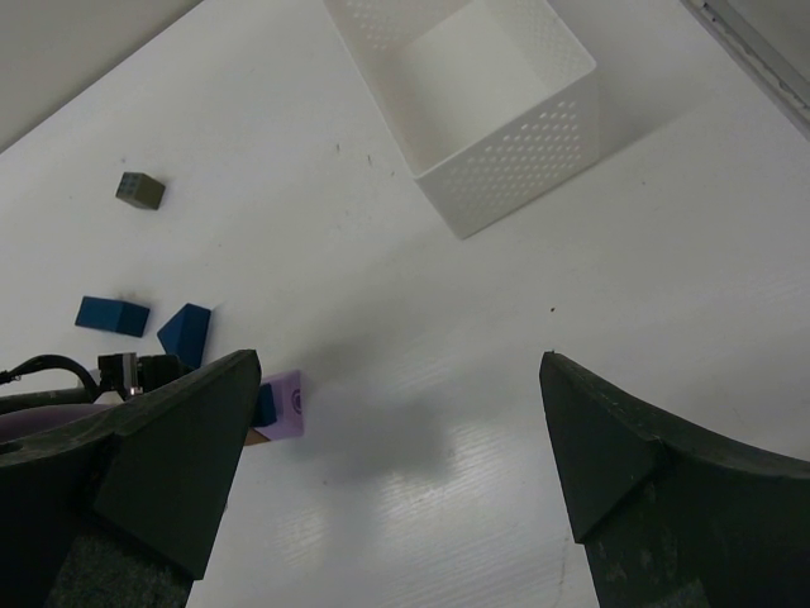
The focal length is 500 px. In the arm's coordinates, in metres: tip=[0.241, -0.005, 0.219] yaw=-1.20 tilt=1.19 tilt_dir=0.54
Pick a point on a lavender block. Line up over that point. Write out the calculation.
Lavender block: at (285, 385)
Spot straight below the gripper: (523, 409)
Error right in the picture ~ -0.176 m
Error up in the picture ~ 0.020 m
Picture right, in the arm's axes = (cos(yaw), sin(yaw)) = (cos(-1.20), sin(-1.20)) = (0.362, -0.932)
Picture up, in the arm's axes = (-sin(yaw), cos(yaw)) = (0.932, 0.362)
Move = error right * picture right + error up * picture up = -0.176 * (0.362, -0.932) + 0.020 * (0.932, 0.362) = (-0.045, 0.171) m
New position = tip + move = (0.241, -0.005) + (-0.045, 0.171) = (0.196, 0.166) m
Length of the move = sqrt((-0.045)**2 + 0.171**2) = 0.177 m
Already lined up (within 0.02 m)? 0.177 >= 0.02, so no
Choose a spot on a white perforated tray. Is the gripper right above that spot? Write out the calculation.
White perforated tray: at (482, 85)
Spot straight below the gripper: (523, 409)
Error right in the picture ~ -0.018 m
Error up in the picture ~ 0.260 m
Picture right, in the arm's axes = (cos(yaw), sin(yaw)) = (cos(-1.20), sin(-1.20)) = (0.362, -0.932)
Picture up, in the arm's axes = (-sin(yaw), cos(yaw)) = (0.932, 0.362)
Move = error right * picture right + error up * picture up = -0.018 * (0.362, -0.932) + 0.260 * (0.932, 0.362) = (0.236, 0.111) m
New position = tip + move = (0.241, -0.005) + (0.236, 0.111) = (0.477, 0.106) m
Length of the move = sqrt(0.236**2 + 0.111**2) = 0.261 m
Lined up (within 0.02 m)? 0.261 >= 0.02, so no
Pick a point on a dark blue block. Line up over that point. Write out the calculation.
Dark blue block: at (108, 316)
Spot straight below the gripper: (523, 409)
Error right in the picture ~ -0.368 m
Error up in the picture ~ 0.087 m
Picture right, in the arm's axes = (cos(yaw), sin(yaw)) = (cos(-1.20), sin(-1.20)) = (0.362, -0.932)
Picture up, in the arm's axes = (-sin(yaw), cos(yaw)) = (0.932, 0.362)
Move = error right * picture right + error up * picture up = -0.368 * (0.362, -0.932) + 0.087 * (0.932, 0.362) = (-0.052, 0.374) m
New position = tip + move = (0.241, -0.005) + (-0.052, 0.374) = (0.189, 0.369) m
Length of the move = sqrt((-0.052)**2 + 0.374**2) = 0.378 m
Already lined up (within 0.02 m)? 0.378 >= 0.02, so no
